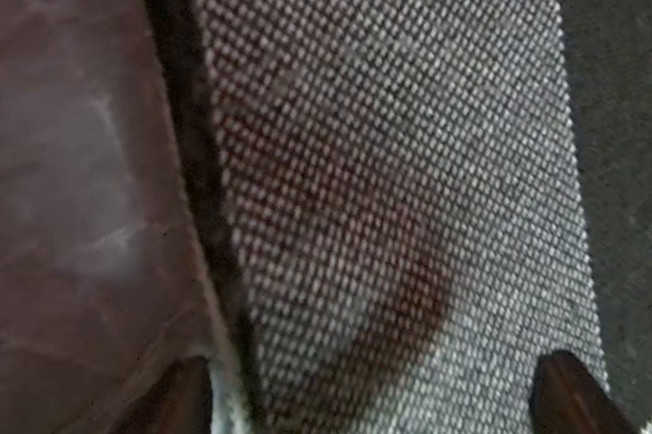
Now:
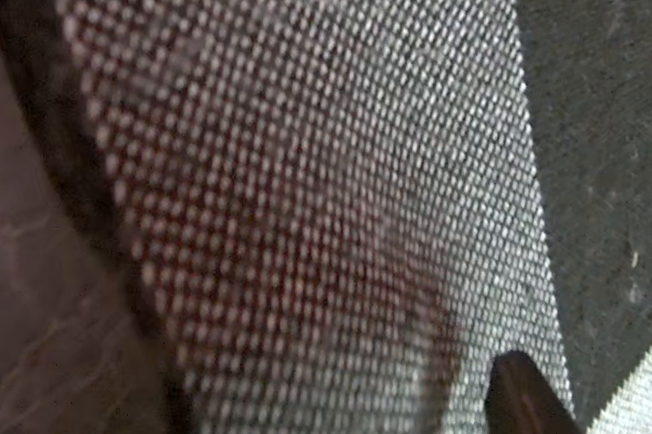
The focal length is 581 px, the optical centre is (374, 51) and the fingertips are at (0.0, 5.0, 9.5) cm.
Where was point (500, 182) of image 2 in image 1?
[548, 206]
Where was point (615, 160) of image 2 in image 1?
out of view
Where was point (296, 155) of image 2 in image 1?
[354, 164]
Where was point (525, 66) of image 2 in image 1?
[571, 105]
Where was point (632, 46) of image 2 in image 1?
out of view
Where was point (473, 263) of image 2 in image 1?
[522, 276]
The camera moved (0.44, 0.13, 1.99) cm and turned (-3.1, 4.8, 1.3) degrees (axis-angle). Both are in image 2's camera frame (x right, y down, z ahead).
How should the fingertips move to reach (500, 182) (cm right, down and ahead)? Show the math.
Same point in image 1: (548, 206)
Lens distortion: small, but non-square pixels can throw off triangulation
Depth ≈ 10.8 cm
Right of the camera = (x − centre x) × depth ÷ focal length = (500 − 374) × 10.8 ÷ 581 = 2.3 cm
Down from the camera = (y − centre y) × depth ÷ focal length = (182 − 51) × 10.8 ÷ 581 = 2.4 cm
From the fingertips = (right, down, depth) − fingertips = (2.3, 2.4, 10.8) − (0.0, 5.0, 9.5) = (2.3, -2.6, 1.3) cm
If I closed now, would that point be between the fingertips? no
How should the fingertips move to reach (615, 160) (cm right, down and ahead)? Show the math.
Same point in image 1: out of view, so can't triangulate
Depth ≈ 13.2 cm
Right of the camera ≈ 5.5 cm
Down from the camera ≈ 2.3 cm
From the fingertips = (right, down, depth) − fingertips = (5.5, 2.3, 13.2) − (0.0, 5.0, 9.5) = (5.5, -2.7, 3.7) cm
If I closed now, would that point be between the fingertips? no
